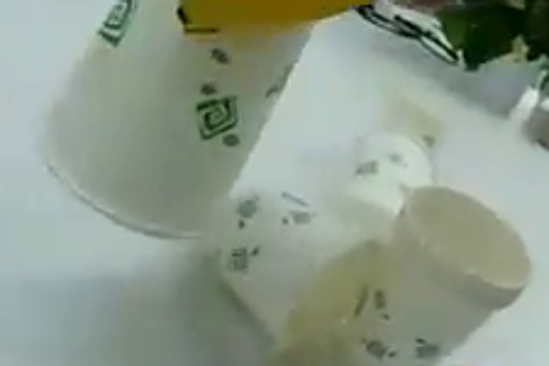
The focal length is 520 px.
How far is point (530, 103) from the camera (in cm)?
99.2
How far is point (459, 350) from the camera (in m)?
0.293
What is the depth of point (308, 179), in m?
0.410
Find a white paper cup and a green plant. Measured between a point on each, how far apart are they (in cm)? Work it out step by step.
White paper cup: at (157, 123), depth ≈ 14.3 cm
Green plant: at (530, 30), depth ≈ 74.4 cm
Offset across the image ≈ 49.6 cm
Depth offset = 74.4 - 14.3 = 60.1 cm
Distance = √(offset across the image² + depth offset²) = √(49.6² + 60.1²) = 77.9 cm
